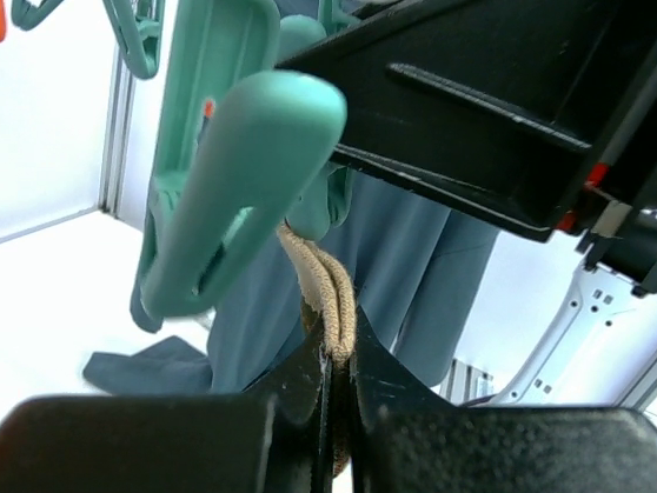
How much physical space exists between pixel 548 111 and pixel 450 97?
0.024 m

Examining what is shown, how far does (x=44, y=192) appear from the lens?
0.794 m

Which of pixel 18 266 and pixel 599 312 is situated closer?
pixel 599 312

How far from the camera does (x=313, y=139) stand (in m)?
0.067

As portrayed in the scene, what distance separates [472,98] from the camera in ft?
0.327

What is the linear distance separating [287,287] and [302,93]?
428mm

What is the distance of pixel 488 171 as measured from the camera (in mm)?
109

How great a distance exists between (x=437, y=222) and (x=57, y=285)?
0.560 m

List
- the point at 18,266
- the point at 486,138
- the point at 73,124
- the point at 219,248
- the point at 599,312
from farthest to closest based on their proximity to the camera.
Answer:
the point at 73,124 > the point at 18,266 > the point at 599,312 > the point at 486,138 > the point at 219,248

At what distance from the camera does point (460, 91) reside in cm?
9.9

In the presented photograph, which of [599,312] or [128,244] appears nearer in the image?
[599,312]

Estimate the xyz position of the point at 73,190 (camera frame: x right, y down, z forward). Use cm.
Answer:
(-46.4, -10.3, 85.3)

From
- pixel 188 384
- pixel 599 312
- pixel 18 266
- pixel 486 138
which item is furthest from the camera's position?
pixel 18 266

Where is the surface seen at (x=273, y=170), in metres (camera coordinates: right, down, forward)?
(-0.008, -0.011, 0.069)

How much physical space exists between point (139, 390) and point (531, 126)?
1.836ft

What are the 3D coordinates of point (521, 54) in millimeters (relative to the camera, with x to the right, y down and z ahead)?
(41, -41, 98)

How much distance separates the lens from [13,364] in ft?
1.770

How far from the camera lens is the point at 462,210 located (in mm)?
108

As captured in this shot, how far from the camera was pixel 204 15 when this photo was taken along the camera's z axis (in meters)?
0.077

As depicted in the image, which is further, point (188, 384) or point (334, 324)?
point (188, 384)

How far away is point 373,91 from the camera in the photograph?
101mm

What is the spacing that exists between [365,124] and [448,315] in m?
0.402

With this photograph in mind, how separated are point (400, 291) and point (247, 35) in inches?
16.22
